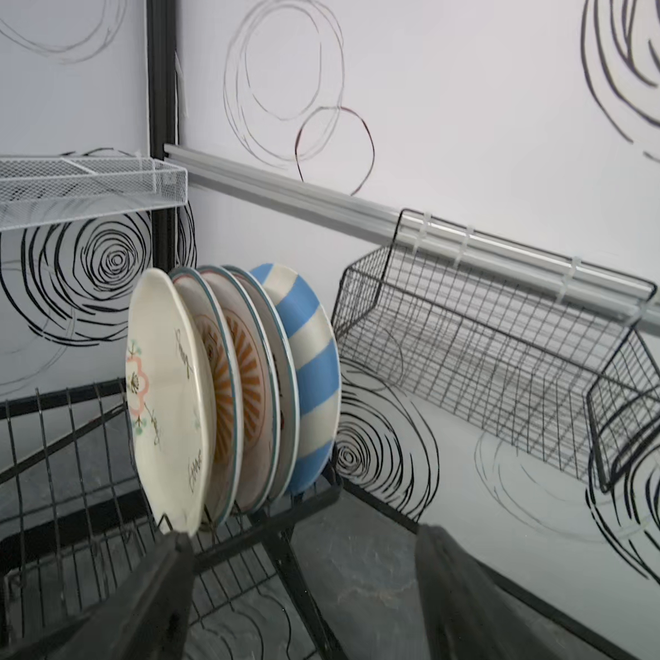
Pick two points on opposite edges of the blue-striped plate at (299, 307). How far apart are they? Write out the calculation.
Real size ~ 16.3 cm
Edge pixels: (287, 267), (320, 472)
Apparent size = sqrt((320 - 287)**2 + (472 - 267)**2) = 208 px
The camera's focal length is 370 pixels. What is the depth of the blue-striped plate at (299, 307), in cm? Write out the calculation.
Distance from the camera = focal length * real size / apparent size = 370 * 16.3 / 208 = 29.0 cm
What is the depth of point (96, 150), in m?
0.55
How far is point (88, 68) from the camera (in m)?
0.51
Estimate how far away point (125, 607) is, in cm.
6.7
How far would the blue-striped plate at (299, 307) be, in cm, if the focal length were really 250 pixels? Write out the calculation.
Distance from the camera = focal length * real size / apparent size = 250 * 16.3 / 208 = 19.6 cm
